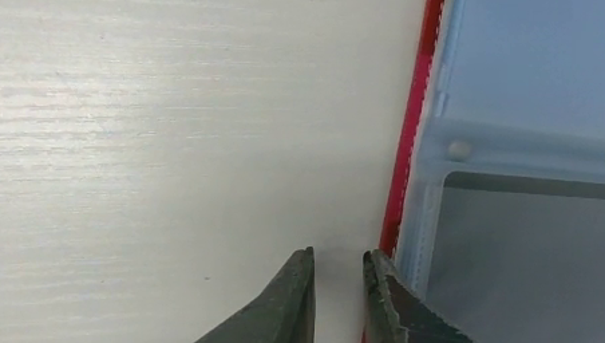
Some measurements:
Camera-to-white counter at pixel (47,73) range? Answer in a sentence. That's 13.5cm.
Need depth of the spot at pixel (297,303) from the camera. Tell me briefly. Around 10.5cm.
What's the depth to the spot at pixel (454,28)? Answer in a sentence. I'd estimate 13.7cm.
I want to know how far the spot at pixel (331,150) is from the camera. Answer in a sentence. The depth is 14.8cm.
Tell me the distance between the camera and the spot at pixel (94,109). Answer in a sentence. It's about 13.8cm away.
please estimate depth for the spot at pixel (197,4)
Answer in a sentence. It's about 13.6cm away.
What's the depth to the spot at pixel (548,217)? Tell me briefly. Maybe 14.9cm.
